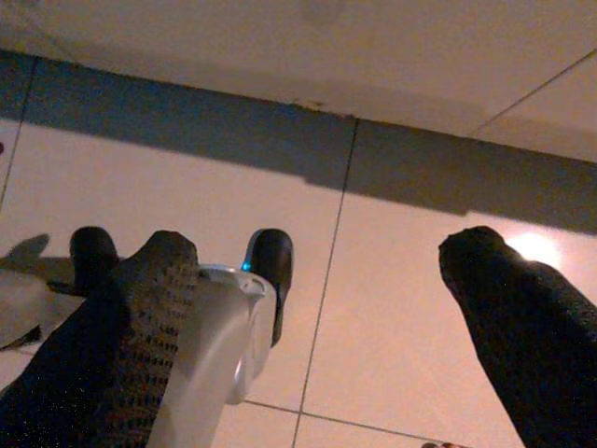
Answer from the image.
**Question:** Find which of the spot at (210, 382) and the spot at (319, 336) lies farther from the camera.
**Answer:** The spot at (319, 336).

**Question:** From this vantage point, how far off is the spot at (147, 401) in cm?
**Answer:** 7.1 cm.

**Question:** At what distance from the camera does the spot at (278, 245) appear in cm?
**Answer:** 58.5 cm.

**Question:** How far does the spot at (123, 210) lie from the point of view of this shot in cm?
**Answer:** 61.3 cm.

